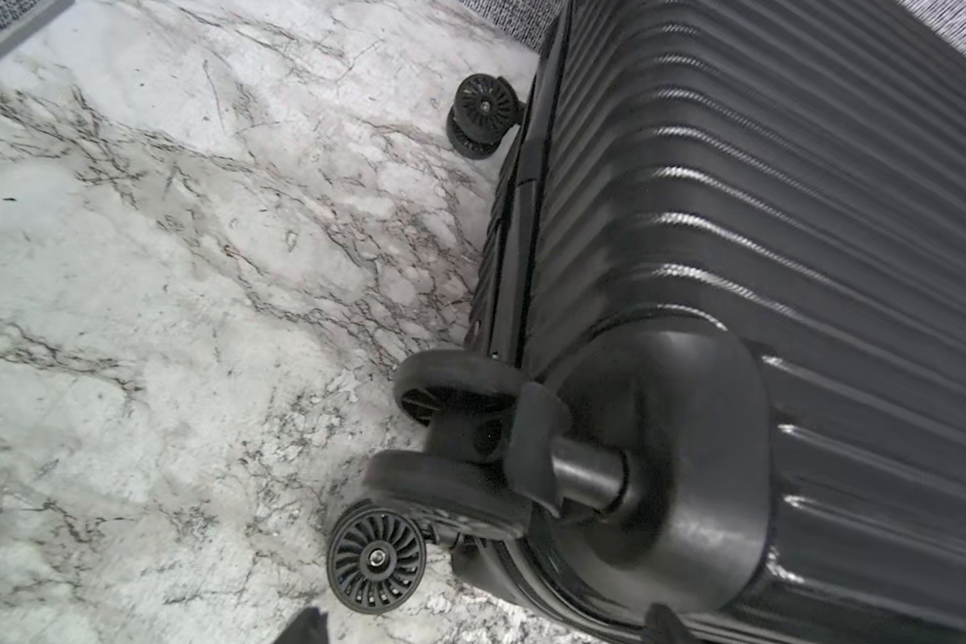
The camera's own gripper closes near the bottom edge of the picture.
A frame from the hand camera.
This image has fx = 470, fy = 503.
> What's the remaining forward stroke to the wheel seen at [374, 553] (cm)?
12.5
> On which side, left or right, of the fingers is the wheel seen at [374, 553]?
left
